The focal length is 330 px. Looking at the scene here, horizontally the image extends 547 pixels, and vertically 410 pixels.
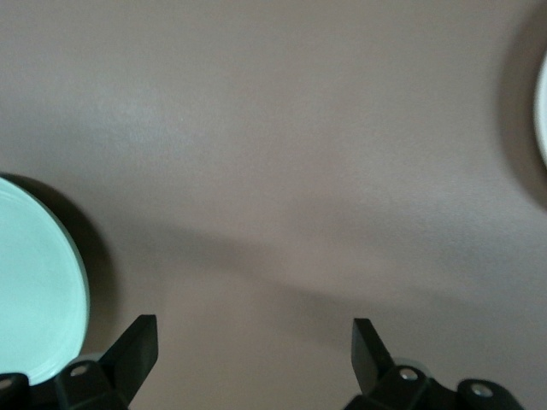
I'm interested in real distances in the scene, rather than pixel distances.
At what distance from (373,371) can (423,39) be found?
231 millimetres

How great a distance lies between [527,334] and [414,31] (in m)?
0.249

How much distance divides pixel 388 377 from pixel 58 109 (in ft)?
0.945

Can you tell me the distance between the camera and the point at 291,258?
0.260 m

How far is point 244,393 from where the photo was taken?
274 mm

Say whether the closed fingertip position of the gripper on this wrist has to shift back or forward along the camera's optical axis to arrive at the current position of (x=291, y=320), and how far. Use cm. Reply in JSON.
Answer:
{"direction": "forward", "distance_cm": 10.1}

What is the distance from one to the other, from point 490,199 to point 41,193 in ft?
1.152

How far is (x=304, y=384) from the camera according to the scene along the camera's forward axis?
0.270m

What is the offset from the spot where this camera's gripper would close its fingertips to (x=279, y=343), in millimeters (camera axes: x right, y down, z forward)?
(13, 47, 104)

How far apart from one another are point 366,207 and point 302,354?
5.08 inches

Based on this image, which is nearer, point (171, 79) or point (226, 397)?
point (171, 79)

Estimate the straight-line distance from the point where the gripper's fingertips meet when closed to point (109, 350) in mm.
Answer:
68

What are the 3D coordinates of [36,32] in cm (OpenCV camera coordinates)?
(-18.4, -13.5, 25.2)

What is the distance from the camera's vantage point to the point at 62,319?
264 millimetres

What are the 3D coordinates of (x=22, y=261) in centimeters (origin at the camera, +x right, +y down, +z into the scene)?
(-20.4, 4.3, 26.4)

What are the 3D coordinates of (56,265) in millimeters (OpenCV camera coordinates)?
(-174, 45, 261)

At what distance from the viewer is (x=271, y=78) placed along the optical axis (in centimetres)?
24.8

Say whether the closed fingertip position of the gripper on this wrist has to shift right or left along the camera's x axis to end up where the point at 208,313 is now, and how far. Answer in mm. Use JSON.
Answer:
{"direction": "left", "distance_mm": 44}

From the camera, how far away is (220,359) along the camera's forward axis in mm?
271

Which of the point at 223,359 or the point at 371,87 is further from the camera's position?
the point at 223,359

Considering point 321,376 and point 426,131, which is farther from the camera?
point 321,376

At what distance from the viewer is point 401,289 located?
259mm

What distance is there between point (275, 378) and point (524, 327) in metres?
0.201

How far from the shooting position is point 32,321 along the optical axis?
0.268 metres

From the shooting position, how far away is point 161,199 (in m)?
0.260
